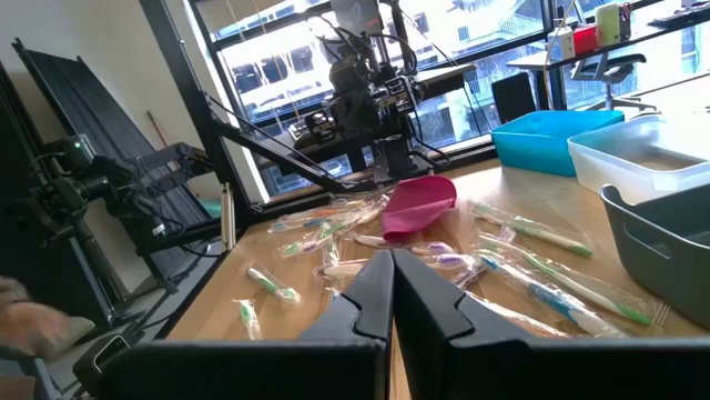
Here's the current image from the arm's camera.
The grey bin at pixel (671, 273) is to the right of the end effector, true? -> yes
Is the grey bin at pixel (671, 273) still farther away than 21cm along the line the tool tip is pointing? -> no
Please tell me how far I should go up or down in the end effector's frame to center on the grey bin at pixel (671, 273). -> down: 8.6cm
